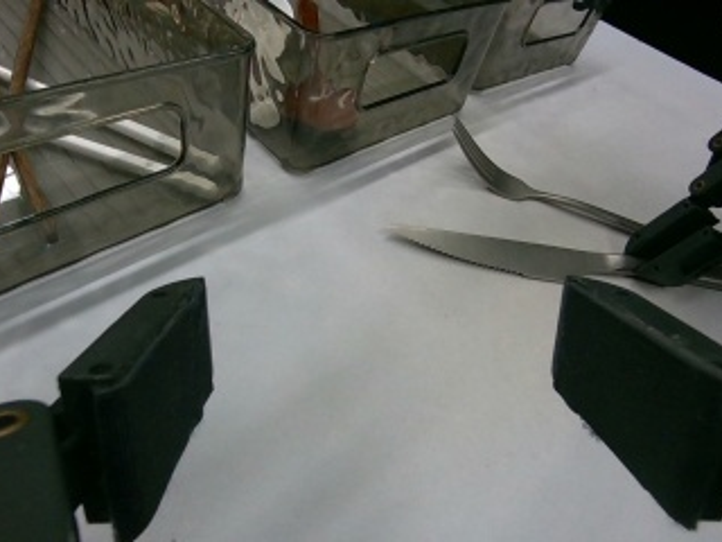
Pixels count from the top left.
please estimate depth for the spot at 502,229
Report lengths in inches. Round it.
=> The z-distance from the camera to the spot at 502,229 is 11 inches.
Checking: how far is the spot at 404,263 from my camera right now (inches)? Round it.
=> The spot at 404,263 sits 9 inches from the camera.
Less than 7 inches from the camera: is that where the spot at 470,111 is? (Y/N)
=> N
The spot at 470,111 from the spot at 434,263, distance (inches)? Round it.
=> The spot at 434,263 lies at a distance from the spot at 470,111 of about 6 inches.
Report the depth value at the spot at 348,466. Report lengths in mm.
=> In camera coordinates, the spot at 348,466 has a depth of 169 millimetres.
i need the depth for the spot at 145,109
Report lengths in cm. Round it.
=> Measured from the camera, the spot at 145,109 is 17 centimetres away.
